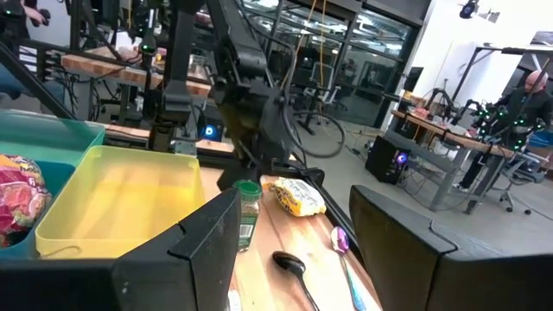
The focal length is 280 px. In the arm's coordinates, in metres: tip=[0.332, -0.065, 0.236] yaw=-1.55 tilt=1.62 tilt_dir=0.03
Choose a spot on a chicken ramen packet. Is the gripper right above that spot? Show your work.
Chicken ramen packet: at (26, 197)
Spot straight below the gripper: below the picture
Error right in the picture ≈ -0.257 m
Error up in the picture ≈ 0.178 m
Picture right, in the arm's axes = (cos(yaw), sin(yaw)) = (cos(-1.55), sin(-1.55)) = (0.021, -1.000)
Picture up, in the arm's axes = (-sin(yaw), cos(yaw)) = (1.000, 0.021)
Move = error right · picture right + error up · picture up = -0.257 · (0.021, -1.000) + 0.178 · (1.000, 0.021) = (0.173, 0.261) m
Goal = tip + move = (0.332, -0.065) + (0.173, 0.261) = (0.505, 0.196) m
Distance to move = √(0.173² + 0.261²) = 0.313 m
Lined up (within 0.02 m)? 0.313 ≥ 0.02, so no
